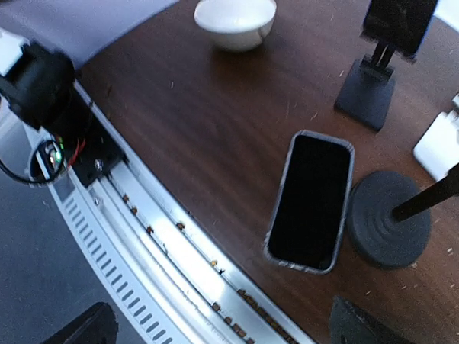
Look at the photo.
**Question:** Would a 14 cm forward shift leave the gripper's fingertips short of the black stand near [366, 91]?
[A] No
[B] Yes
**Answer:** B

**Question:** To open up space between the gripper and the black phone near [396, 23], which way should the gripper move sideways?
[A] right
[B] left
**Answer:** B

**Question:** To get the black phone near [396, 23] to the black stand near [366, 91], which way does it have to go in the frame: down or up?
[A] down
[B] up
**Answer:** A

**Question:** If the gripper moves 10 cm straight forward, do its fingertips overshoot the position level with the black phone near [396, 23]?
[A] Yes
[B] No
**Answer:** B

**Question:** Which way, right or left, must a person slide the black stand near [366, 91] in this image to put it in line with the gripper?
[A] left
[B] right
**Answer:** A

